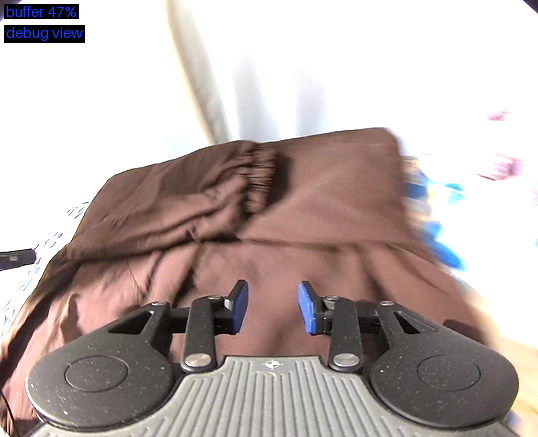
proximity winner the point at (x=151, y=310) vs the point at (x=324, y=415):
point at (x=324, y=415)
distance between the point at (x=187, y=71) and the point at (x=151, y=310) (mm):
510
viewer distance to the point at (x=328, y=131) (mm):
502
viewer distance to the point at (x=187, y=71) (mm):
423
